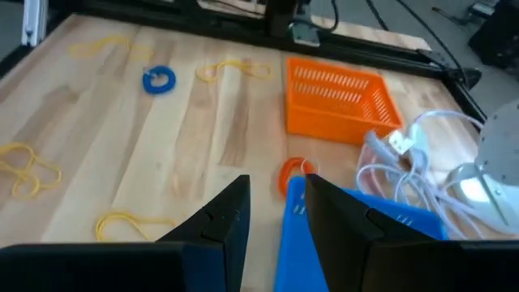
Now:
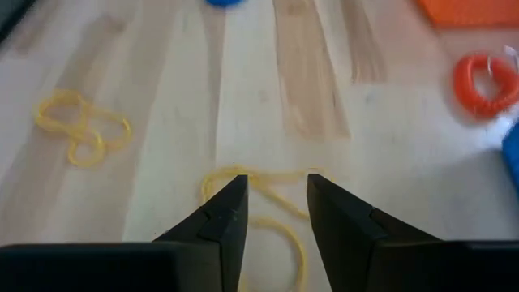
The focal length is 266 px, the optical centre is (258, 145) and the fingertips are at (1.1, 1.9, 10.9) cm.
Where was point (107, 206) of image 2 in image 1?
[31, 229]
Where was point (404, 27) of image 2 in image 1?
[269, 129]
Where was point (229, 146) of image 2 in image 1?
[124, 196]
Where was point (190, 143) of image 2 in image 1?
[99, 191]
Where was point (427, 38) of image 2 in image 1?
[280, 140]
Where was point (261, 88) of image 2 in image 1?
[159, 159]
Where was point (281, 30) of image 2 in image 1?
[187, 118]
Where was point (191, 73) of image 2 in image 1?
[115, 142]
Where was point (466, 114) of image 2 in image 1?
[279, 197]
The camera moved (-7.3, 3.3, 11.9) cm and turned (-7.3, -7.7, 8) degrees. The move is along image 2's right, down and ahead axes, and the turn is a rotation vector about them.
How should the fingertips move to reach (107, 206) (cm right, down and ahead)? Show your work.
Match in image 1: (31, 229)
Lens distortion: small
Corrected for the turn = (31, 229) rotated by (7.3, 7.7, -8) degrees = (103, 212)
Parallax in y = 212 - 206 = 6 px, too small to triangulate
Depth by eye ≈ 14.8 cm
Right of the camera = (x - centre x) × depth / focal length = (107 - 258) × 14.8 / 266 = -8.4 cm
Down from the camera = (y - centre y) × depth / focal length = (206 - 145) × 14.8 / 266 = 3.4 cm
From the fingertips = (right, down, depth) - fingertips = (-8.4, 3.4, 14.8) - (1.1, 1.9, 10.9) = (-9.5, 1.5, 3.9) cm
Would closing now pinch that exact spot? no
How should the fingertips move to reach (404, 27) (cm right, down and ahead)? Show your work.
Match in image 1: (269, 129)
Lens distortion: small
Corrected for the turn = (269, 129) rotated by (7.3, 7.7, -8) degrees = (301, 90)
Parallax in x = 301 - 404 = -103 px
Pixels from centre = 301 - 258 = 43 px
Depth = (focal length × move right - pixels from centre × move ahead) / parallax = (266 × (-7.3) - 43 × 11.9) / (-103) = (-1941.8 - 511.7) / (-103) = -2453.5 / (-103) = 23.8 cm
Right of the camera ≈ 13.2 cm
Down from the camera ≈ -10.7 cm
From the fingertips = (right, down, depth) - fingertips = (13.2, -10.7, 23.8) - (1.1, 1.9, 10.9) = (12.1, -12.6, 12.9) cm
Would closing now pinch that exact spot? no
